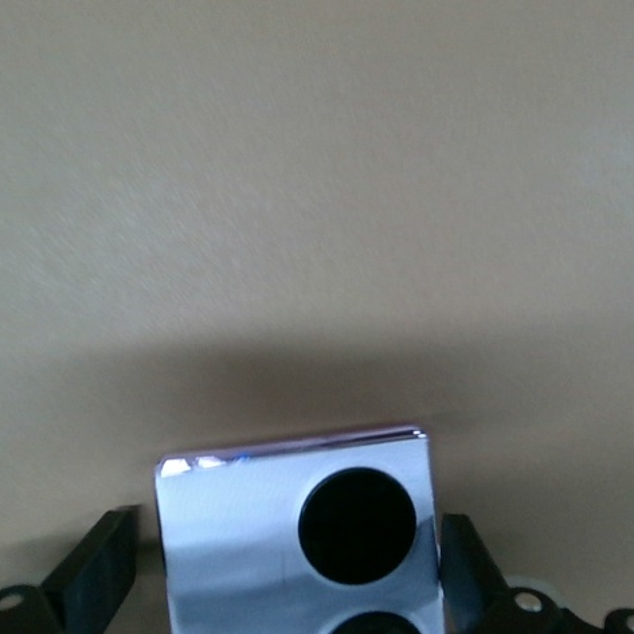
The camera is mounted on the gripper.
Seen from the camera, the phone located at (300,543) lies at a depth of 14.2 cm.
The off-center distance of the phone located at (300,543) from the gripper centerline is 0.5 cm right.
